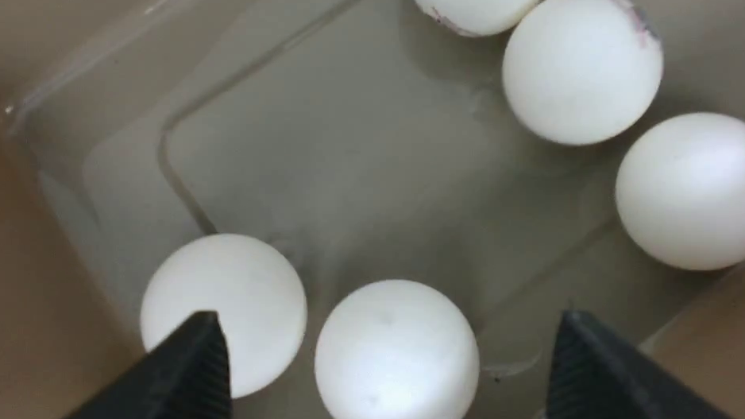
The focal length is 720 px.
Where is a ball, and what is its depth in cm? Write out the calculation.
Position in the image: (703, 188)
Opposite edges: (702, 113), (702, 269)
Size in pixels = 269 − 113 = 156 px
Actual size ≈ 3.8 cm
Distance from the camera = focal length × actual size / size in pixels = 720 × 3.8 / 156 = 17.5 cm
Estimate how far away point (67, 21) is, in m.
0.194
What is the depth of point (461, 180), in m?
0.200
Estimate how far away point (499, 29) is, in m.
0.191
